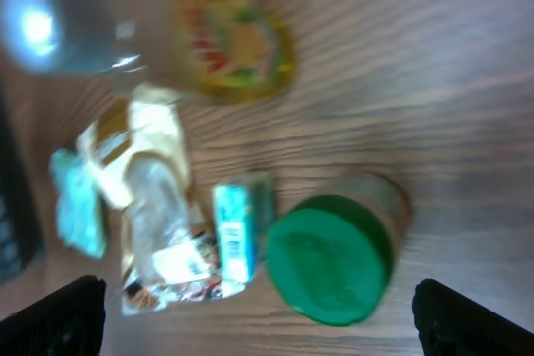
Q1. If a robot misplaced the green-lidded jar onto the bottle located at column 203, row 47's location, which direction in the image fixes it, right or left?
A1. right

Q2. Suppose the image is mirrored top-to-bottom; is the green-lidded jar then positioned higher in it than the bottle located at column 203, row 47?
A2. yes

Q3. An instruction says 'move ___ from the bottle located at column 203, row 47 to reach the green-lidded jar' in the camera's view. Which word would make it wrong, left or right?
A3. left

